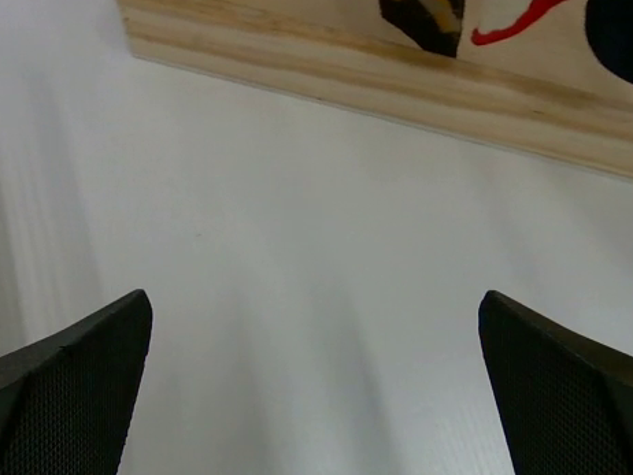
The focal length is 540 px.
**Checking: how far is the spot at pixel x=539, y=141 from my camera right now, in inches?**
Roughly 13.0 in.

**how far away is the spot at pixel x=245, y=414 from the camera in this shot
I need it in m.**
Roughly 0.265 m.

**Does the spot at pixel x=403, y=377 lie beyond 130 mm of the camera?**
Yep.

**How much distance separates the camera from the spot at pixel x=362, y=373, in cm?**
Roughly 27.8 cm.

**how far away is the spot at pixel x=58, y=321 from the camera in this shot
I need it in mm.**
Roughly 275 mm.

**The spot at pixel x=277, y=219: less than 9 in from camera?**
Nope.

